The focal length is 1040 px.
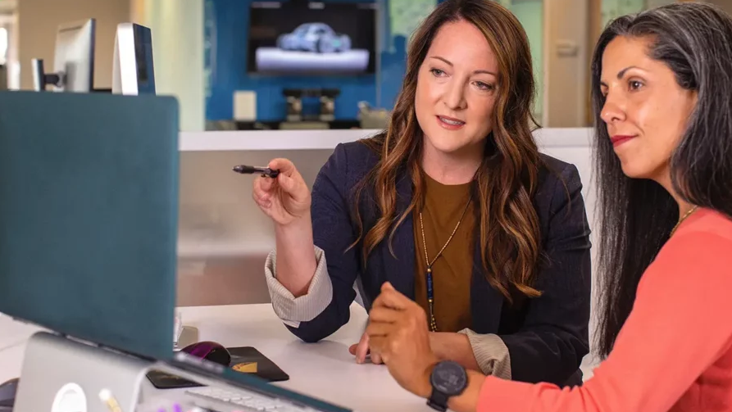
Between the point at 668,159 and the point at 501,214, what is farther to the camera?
the point at 501,214

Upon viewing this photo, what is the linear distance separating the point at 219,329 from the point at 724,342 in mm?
1114

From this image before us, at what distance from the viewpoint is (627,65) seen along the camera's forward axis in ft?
4.68

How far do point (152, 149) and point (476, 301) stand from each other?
1052mm

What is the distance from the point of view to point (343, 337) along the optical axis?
6.66ft

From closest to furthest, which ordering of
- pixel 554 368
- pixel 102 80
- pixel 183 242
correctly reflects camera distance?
pixel 554 368
pixel 183 242
pixel 102 80

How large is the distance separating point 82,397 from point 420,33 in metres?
1.12

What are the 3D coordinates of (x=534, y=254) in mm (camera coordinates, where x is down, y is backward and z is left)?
(94, -2026, -329)

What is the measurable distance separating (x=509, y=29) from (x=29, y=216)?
104cm

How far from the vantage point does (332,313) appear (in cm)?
198

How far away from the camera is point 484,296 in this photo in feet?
6.69

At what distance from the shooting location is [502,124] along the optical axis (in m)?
2.02

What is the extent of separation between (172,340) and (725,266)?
66cm

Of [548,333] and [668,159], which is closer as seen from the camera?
[668,159]

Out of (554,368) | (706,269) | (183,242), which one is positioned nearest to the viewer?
(706,269)

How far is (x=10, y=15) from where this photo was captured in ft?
103

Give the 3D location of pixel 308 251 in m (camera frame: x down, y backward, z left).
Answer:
(0.08, -1.90, 0.10)

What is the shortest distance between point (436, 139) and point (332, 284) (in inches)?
13.7

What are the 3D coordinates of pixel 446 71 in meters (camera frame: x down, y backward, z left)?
(-0.26, -2.01, -0.16)

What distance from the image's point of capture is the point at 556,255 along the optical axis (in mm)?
2048

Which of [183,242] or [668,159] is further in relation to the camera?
[183,242]

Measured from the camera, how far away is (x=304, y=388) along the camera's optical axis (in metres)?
1.69

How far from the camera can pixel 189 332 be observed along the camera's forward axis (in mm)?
2057
